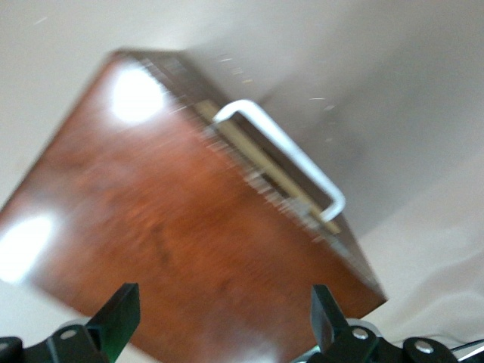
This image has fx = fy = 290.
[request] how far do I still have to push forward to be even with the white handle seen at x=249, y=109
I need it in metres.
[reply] 0.139 metres
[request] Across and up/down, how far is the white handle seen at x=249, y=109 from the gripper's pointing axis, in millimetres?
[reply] Right: 16 millimetres / up: 126 millimetres
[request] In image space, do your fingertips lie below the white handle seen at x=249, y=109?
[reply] Yes
